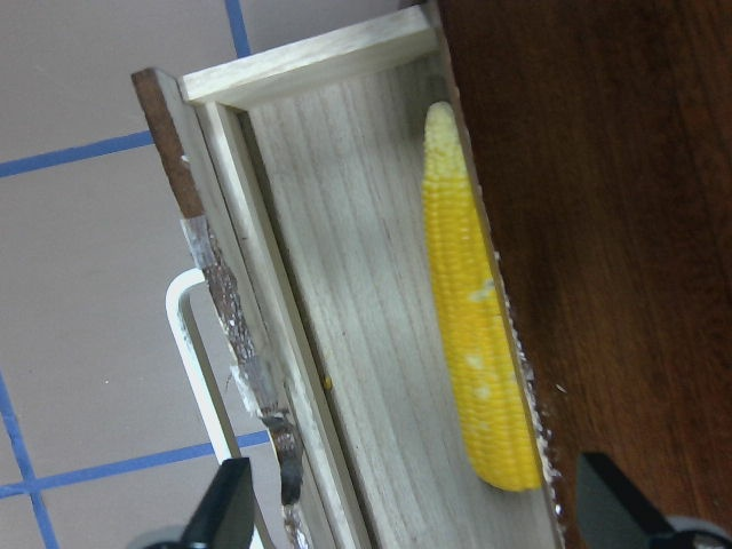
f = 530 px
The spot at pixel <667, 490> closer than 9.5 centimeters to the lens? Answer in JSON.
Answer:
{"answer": false}
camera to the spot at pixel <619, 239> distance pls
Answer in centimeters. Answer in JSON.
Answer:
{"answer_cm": 19.2}
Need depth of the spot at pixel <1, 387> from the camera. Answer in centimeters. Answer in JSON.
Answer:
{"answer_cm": 41.1}
